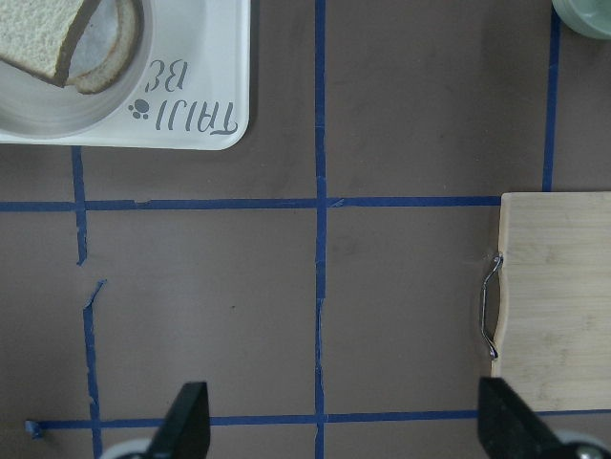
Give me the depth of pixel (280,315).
46.9 cm
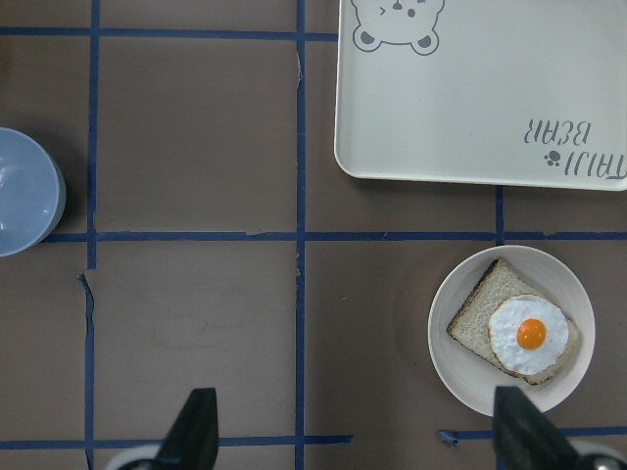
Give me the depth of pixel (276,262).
53.2 cm
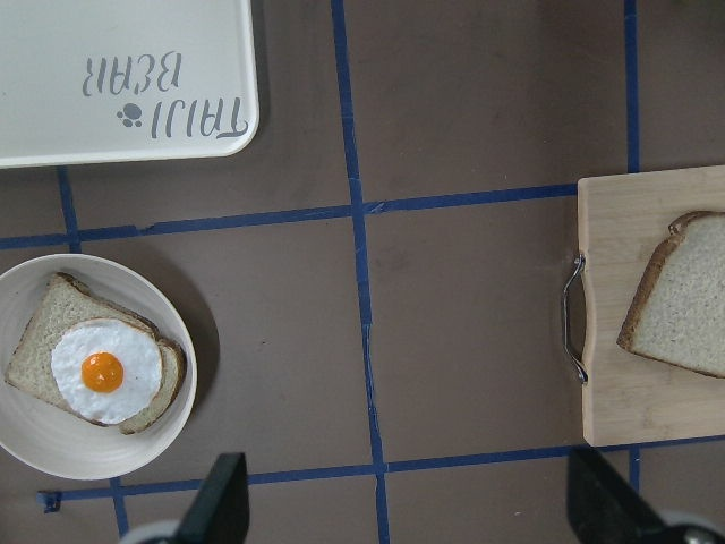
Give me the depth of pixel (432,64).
43.0 cm
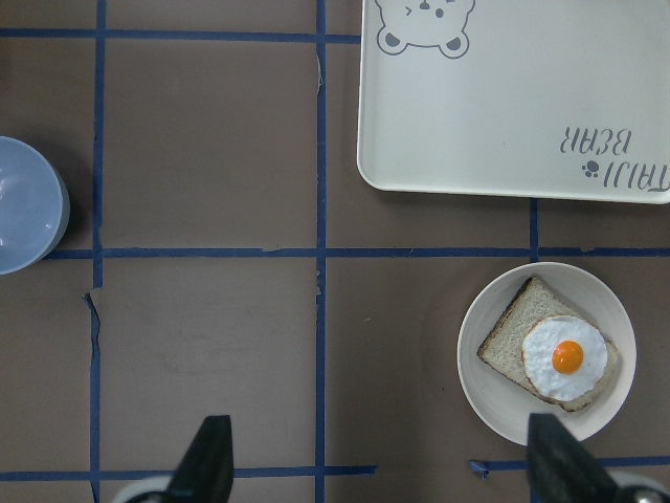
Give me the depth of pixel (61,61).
52.3 cm
